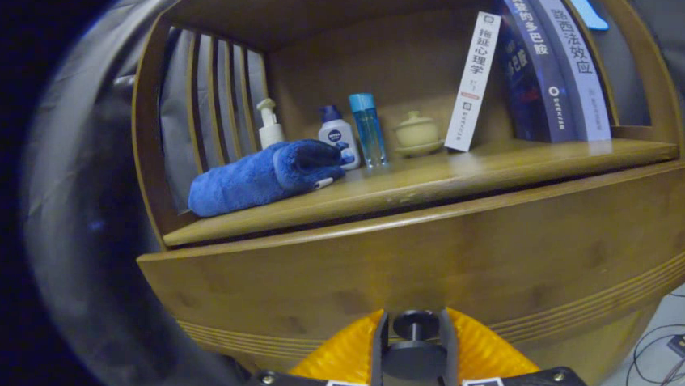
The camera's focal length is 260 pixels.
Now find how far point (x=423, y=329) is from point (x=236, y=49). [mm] approx. 601 millimetres
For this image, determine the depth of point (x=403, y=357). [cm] approx. 10.1 centimetres
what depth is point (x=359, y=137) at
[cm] approx. 44.3 centimetres
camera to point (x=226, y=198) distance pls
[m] approx. 0.276 metres
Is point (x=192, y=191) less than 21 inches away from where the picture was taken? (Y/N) Y
